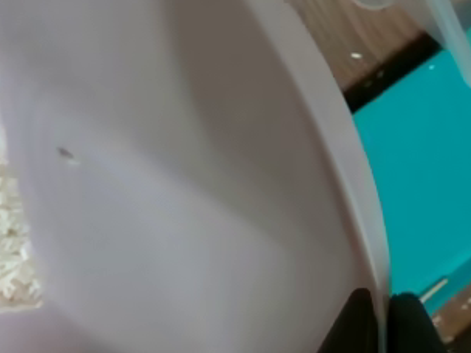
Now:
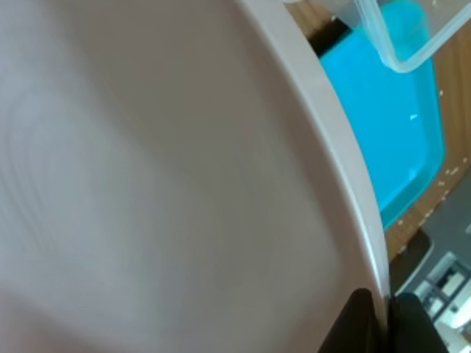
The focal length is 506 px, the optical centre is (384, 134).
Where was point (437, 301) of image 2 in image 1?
out of view
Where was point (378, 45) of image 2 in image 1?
[459, 62]
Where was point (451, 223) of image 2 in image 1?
out of view
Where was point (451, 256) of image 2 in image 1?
out of view
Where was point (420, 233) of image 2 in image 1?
out of view
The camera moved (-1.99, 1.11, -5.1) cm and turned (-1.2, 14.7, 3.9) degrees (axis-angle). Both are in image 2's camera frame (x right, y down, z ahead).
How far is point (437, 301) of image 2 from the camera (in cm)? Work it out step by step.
In image 1: out of view, so can't triangulate
Depth by eye ≈ 69.2 cm
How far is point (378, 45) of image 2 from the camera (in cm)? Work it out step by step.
In image 1: (459, 62)
Lens distortion: small
Corrected for the turn = (459, 62) rotated by (1.2, -14.7, -3.9) degrees = (323, 51)
Disparity in x = 323 - 378 = -55 px
Pixels from centre = 323 - 384 = -61 px
Depth = (focal length * move right - pixels from centre * move ahead) / disparity = (506 * (-1.99) - (-61) * (-5.1)) / (-55) = (-1006.94 - 311.1) / (-55) = -1318.04 / (-55) = 24.0 cm
